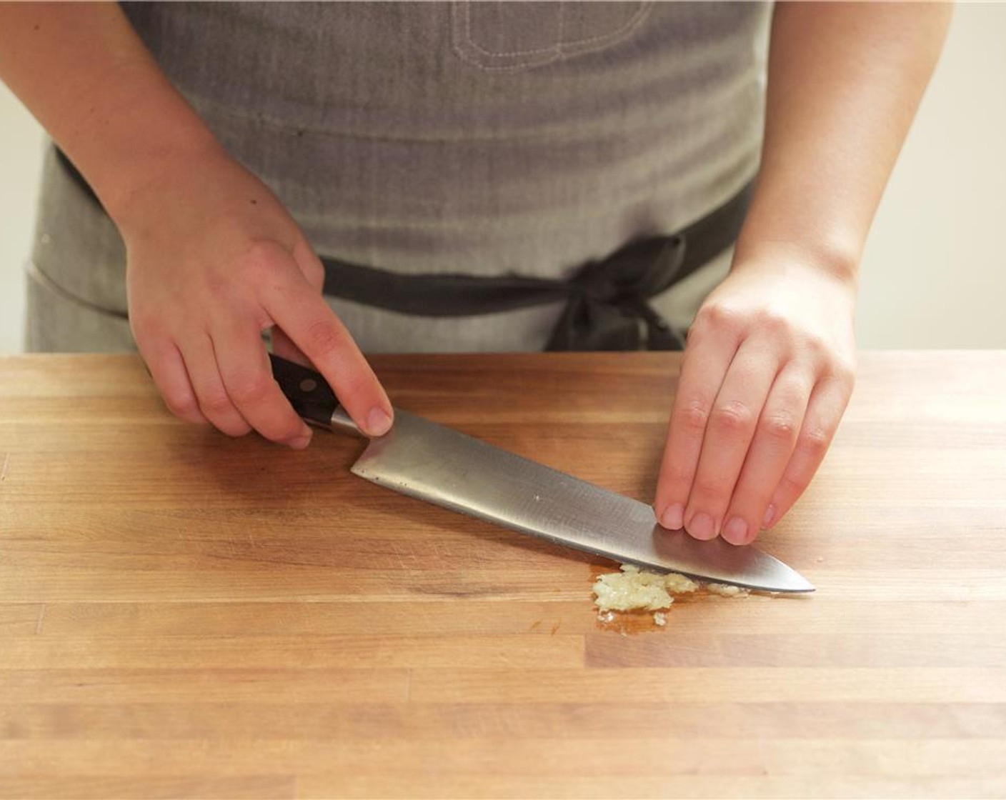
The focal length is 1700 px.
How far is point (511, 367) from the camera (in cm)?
92.1
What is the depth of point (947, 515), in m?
0.82
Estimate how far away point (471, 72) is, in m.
0.91
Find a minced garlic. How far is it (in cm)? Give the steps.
Pixel: (648, 592)
Endpoints: (596, 593), (746, 590)
Apparent size = √((746 − 596)² + (593 − 590)²) = 150 px
Actual size ≈ 7.0 cm
Depth = focal length × actual size / apparent size = 1700 × 7.0 / 150 = 79.3 cm
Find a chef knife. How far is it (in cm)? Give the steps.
Pixel: (527, 492)
Endpoints: (274, 376), (813, 588)
Apparent size = √((813 − 274)² + (588 − 376)²) = 579 px
Actual size ≈ 28.0 cm
Depth = focal length × actual size / apparent size = 1700 × 28.0 / 579 = 82.2 cm
